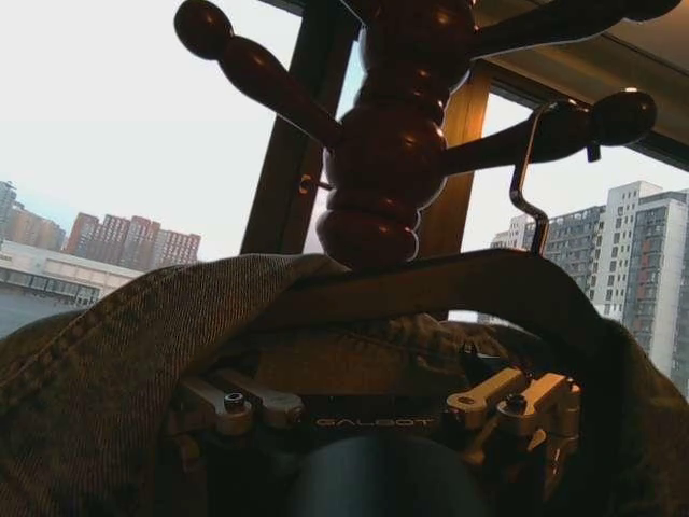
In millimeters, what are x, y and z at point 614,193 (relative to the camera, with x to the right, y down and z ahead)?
(1093, -268, 1647)

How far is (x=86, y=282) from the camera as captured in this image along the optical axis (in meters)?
1.19

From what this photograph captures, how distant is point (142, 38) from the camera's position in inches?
49.78

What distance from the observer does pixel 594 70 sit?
4.763 feet

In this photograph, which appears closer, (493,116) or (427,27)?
(427,27)

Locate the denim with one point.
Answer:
[96,367]

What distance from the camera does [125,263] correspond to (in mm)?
1214

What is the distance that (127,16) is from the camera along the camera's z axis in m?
1.26

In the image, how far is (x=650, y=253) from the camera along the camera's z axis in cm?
167.6

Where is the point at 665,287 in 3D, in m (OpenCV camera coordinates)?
(1.328, 0.103, 1.684)

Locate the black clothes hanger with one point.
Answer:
(431, 281)

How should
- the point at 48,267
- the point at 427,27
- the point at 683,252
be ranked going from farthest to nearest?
the point at 683,252 → the point at 48,267 → the point at 427,27

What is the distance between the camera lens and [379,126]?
266 millimetres

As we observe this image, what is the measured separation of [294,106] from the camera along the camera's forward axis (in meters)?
0.25

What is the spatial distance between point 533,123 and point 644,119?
0.166 feet

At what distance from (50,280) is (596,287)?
1841 millimetres

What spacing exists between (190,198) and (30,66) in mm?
570

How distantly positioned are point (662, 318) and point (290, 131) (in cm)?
162.0

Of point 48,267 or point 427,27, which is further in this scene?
point 48,267
